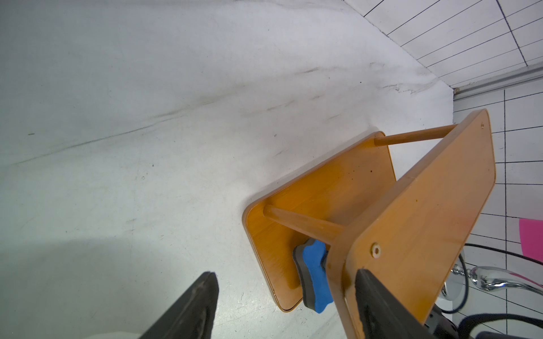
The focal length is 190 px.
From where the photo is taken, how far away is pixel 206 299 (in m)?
0.083

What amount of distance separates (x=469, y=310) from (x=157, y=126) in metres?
0.865

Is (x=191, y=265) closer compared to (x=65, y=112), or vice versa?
(x=65, y=112)

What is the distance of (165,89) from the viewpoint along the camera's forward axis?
0.180 metres

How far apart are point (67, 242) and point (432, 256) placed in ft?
0.924

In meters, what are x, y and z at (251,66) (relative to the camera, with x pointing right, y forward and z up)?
(-0.035, 0.227, 0.116)

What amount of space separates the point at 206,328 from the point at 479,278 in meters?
0.620

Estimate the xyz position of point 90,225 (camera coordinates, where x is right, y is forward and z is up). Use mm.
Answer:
(-151, 151, -41)

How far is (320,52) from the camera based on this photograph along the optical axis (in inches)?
11.27

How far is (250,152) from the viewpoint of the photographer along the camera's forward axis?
223 millimetres

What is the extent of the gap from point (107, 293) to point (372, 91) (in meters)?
0.437

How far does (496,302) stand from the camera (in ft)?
1.657

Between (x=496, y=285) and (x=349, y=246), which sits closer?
(x=349, y=246)

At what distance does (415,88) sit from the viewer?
17.53 inches

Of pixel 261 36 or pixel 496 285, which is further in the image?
pixel 496 285

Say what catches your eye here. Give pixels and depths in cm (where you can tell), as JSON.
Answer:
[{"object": "blue eraser", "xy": [313, 276], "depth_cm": 21.5}, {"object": "post", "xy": [303, 224]}]

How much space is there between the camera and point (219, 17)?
20.8 cm

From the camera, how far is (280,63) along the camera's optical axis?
249mm
